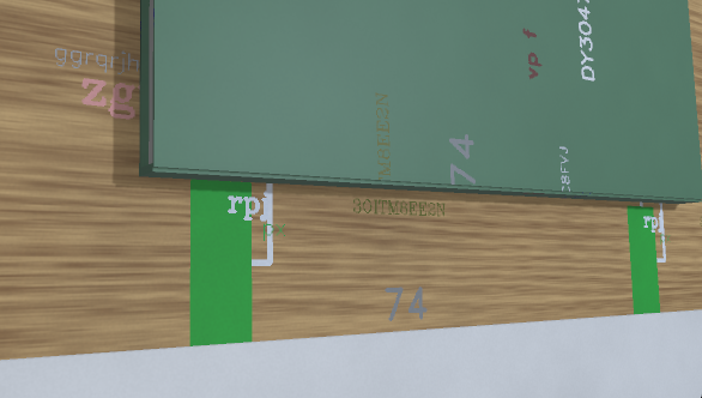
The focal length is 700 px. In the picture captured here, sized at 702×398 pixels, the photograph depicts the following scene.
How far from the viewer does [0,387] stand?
0.475ft

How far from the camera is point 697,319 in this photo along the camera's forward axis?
29.5 centimetres

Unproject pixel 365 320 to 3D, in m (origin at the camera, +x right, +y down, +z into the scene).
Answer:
(0.004, 0.034, 0.200)

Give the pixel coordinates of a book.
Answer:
(419, 49)

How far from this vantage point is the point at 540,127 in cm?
23.4

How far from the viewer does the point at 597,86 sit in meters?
0.253

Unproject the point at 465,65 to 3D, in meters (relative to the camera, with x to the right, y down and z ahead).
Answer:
(0.035, -0.041, 0.217)

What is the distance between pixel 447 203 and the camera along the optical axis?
0.222m

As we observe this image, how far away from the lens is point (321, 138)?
0.184 metres

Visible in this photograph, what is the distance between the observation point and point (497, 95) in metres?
0.224

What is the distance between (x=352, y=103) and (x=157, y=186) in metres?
0.057

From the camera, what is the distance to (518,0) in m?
0.234

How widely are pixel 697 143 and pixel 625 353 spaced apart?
9.0 centimetres
